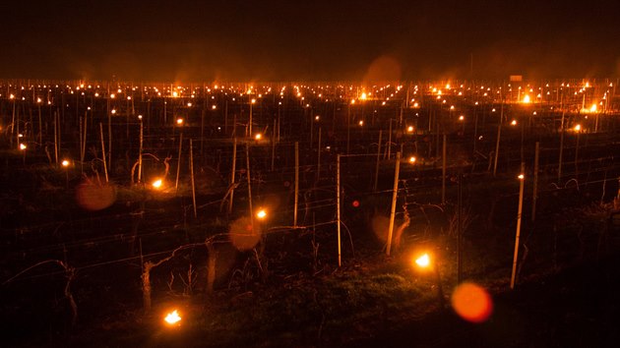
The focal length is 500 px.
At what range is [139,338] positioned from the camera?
13.7 feet

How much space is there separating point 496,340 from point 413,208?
396cm

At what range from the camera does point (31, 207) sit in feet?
24.6

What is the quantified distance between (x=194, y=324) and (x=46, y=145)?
7.80 metres

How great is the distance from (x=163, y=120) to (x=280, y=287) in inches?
543

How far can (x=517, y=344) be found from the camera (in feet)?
13.9

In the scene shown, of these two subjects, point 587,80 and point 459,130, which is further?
point 587,80

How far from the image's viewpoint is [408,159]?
1167cm

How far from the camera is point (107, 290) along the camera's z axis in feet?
16.7

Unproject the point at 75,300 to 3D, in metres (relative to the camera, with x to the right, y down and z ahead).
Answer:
(-2.28, 1.23, 4.86)

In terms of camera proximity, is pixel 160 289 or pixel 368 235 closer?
pixel 160 289

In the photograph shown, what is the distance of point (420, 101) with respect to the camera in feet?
95.1

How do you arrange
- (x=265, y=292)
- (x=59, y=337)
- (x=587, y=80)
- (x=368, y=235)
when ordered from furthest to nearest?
(x=587, y=80), (x=368, y=235), (x=265, y=292), (x=59, y=337)

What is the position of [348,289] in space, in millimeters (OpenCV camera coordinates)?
(404, 1202, 5191)

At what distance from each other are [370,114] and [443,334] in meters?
16.8

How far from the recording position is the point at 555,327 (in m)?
4.45

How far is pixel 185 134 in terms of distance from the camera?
1455 cm

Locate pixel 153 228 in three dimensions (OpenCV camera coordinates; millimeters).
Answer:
(-2159, 751, 6871)

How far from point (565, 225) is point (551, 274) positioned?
200 centimetres

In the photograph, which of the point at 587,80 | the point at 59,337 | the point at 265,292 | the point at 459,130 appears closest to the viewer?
the point at 59,337

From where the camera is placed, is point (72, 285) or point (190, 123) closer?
point (72, 285)

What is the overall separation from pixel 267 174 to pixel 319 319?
5.56 metres

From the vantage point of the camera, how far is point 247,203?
26.7 ft
